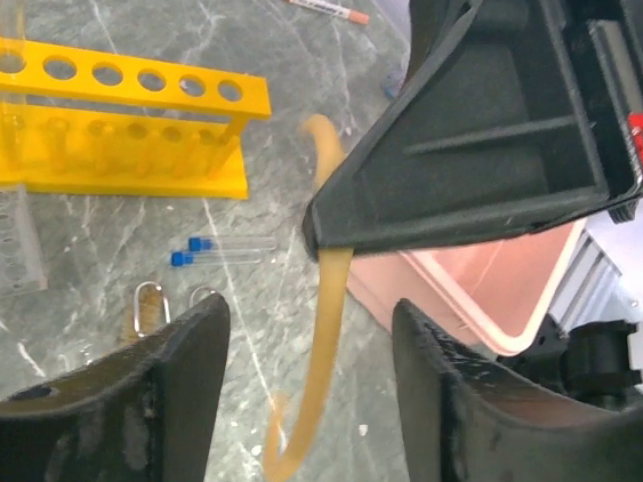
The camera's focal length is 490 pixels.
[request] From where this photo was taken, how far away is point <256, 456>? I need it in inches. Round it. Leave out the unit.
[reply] 16
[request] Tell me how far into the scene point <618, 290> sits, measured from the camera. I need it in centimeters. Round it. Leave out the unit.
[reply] 73
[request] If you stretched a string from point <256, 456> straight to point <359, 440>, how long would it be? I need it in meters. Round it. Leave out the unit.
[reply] 0.10
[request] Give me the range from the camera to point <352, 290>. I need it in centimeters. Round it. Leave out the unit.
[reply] 50
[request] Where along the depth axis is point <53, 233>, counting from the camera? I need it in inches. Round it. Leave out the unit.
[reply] 16
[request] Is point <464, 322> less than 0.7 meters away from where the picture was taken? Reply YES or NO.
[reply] YES
